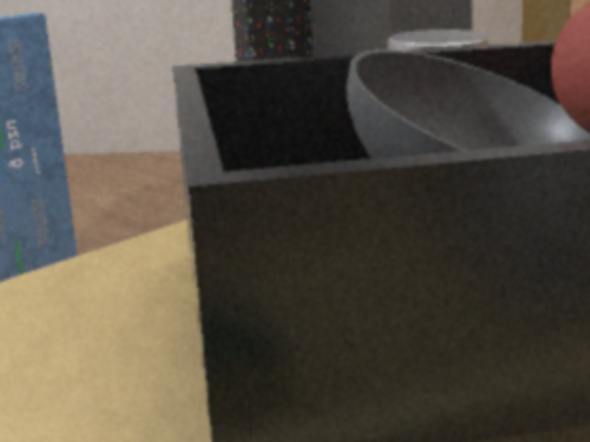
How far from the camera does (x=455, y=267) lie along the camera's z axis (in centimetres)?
33.1

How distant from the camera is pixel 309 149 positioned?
22.23 inches

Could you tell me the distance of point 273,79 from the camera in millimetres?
546

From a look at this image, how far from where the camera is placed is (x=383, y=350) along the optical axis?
0.338 m

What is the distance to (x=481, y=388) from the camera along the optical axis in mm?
350

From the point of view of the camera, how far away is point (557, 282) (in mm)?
340

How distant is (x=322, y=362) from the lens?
33.5 centimetres

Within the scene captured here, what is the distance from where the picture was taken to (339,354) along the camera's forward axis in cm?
33.5
